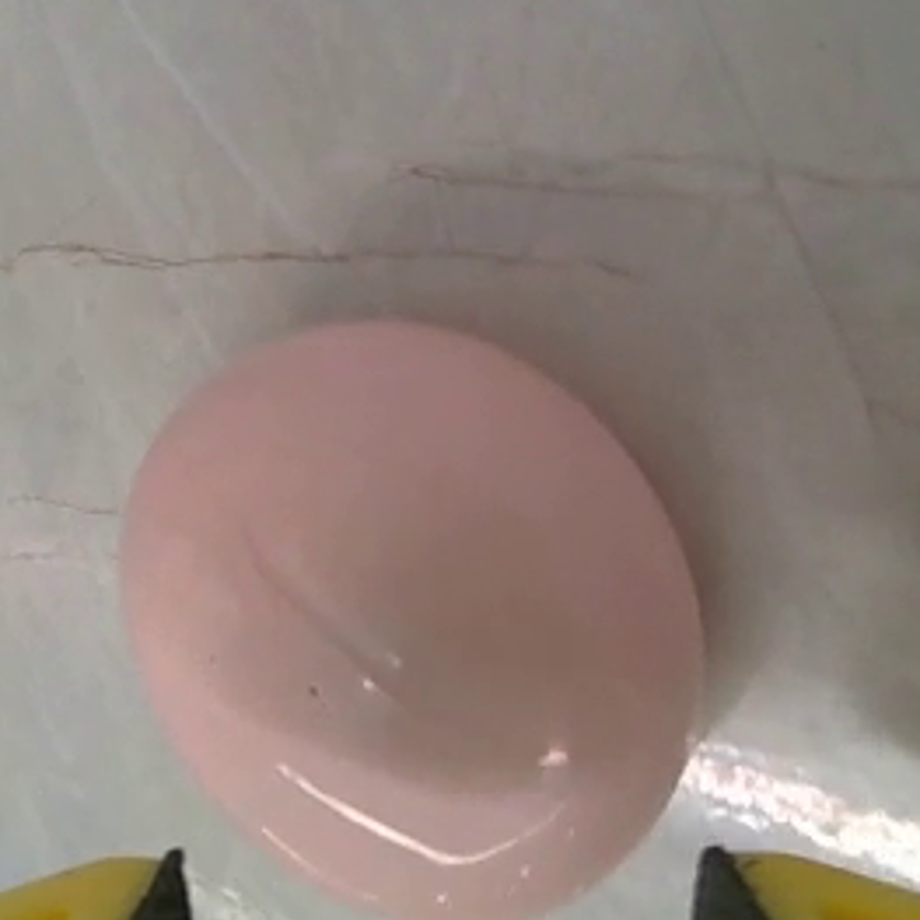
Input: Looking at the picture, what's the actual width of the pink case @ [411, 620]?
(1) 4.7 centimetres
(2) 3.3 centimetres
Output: 1
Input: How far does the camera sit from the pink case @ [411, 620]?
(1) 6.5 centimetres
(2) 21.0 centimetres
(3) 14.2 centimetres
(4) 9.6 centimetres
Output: 4
